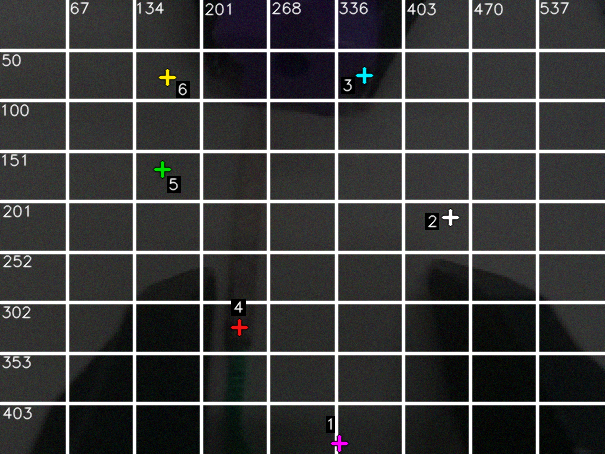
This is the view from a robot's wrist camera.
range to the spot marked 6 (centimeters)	12.5
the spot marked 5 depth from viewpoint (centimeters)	11.4
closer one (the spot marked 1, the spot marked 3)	spot marked 1
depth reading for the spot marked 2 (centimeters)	11.4
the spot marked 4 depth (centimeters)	9.8
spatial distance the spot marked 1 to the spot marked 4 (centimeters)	2.6
